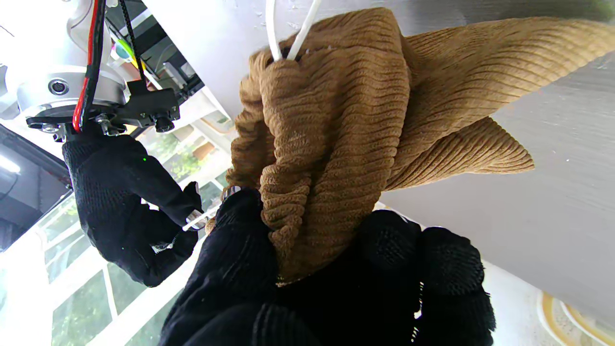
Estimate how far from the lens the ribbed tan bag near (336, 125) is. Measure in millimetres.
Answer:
roughly 114 millimeters
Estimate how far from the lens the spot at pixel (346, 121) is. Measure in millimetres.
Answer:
roughly 112 millimeters
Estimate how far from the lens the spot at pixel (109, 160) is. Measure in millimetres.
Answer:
roughly 197 millimeters
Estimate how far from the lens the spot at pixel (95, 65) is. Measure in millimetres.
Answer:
roughly 195 millimeters
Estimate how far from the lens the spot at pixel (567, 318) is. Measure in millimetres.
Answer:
roughly 357 millimeters
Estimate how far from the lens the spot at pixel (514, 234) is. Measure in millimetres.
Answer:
roughly 339 millimeters
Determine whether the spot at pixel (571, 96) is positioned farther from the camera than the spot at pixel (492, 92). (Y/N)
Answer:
Y
